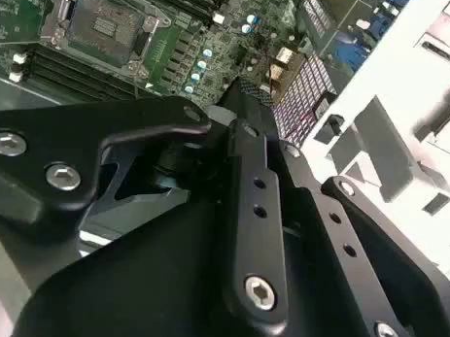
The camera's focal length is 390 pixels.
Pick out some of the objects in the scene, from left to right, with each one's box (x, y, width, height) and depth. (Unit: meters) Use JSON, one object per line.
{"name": "blue cable connector", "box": [333, 40, 35, 32], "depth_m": 0.216}
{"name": "blue cable connector", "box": [366, 12, 27, 29], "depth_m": 0.210}

